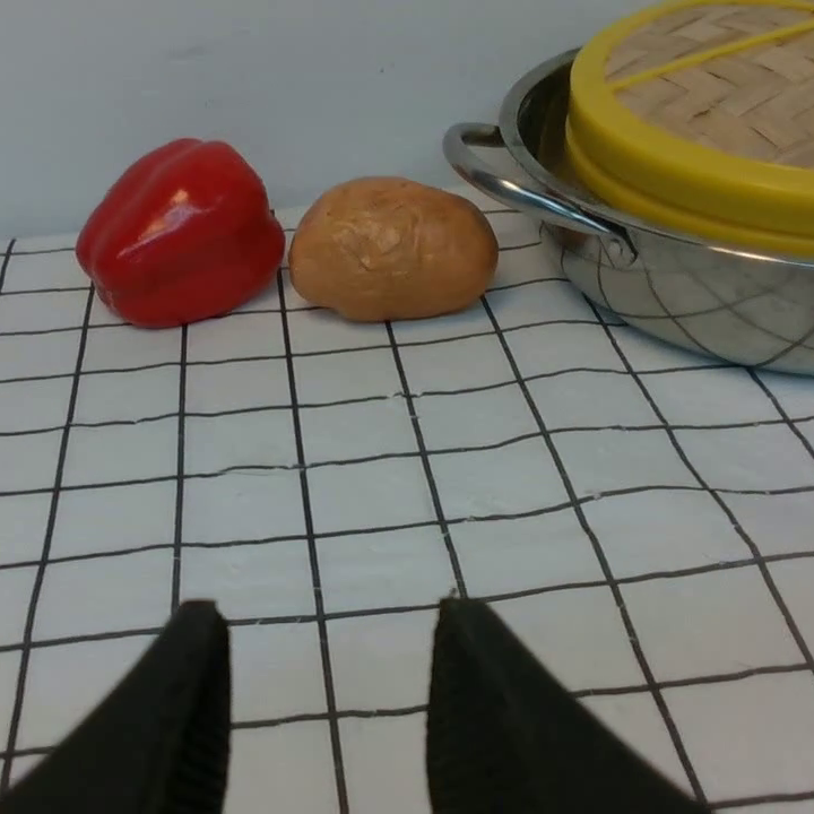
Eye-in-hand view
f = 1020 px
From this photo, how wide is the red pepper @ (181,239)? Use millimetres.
Best guess: 89 millimetres.
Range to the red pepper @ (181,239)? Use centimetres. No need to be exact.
Its depth is about 45 centimetres.
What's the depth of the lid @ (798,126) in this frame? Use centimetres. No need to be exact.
Approximately 39 centimetres.
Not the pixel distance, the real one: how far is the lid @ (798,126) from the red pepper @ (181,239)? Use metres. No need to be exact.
That's roughly 0.25 metres.
